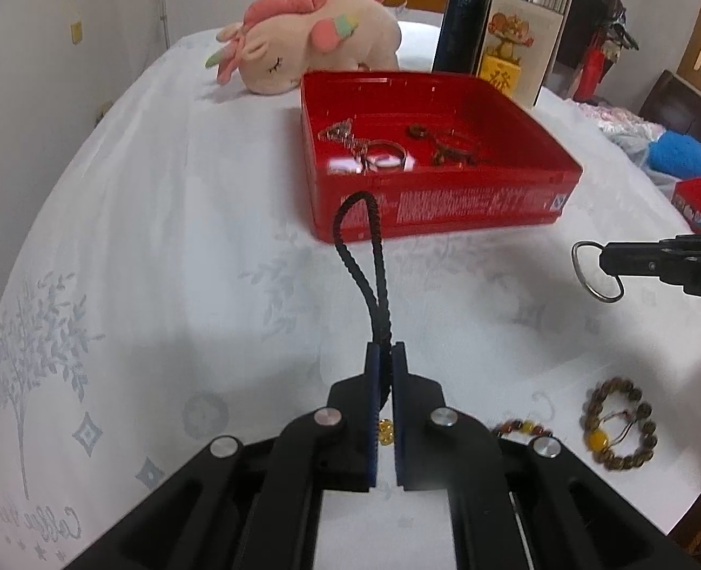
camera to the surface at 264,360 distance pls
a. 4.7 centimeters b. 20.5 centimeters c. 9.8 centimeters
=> b.
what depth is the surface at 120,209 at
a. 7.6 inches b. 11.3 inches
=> b.
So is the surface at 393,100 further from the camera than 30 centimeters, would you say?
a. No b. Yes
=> b.
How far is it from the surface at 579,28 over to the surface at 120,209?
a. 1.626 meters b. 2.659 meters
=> b.
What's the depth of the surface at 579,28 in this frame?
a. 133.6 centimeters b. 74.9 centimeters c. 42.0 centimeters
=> a.
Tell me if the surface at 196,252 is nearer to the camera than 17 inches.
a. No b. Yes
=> b.
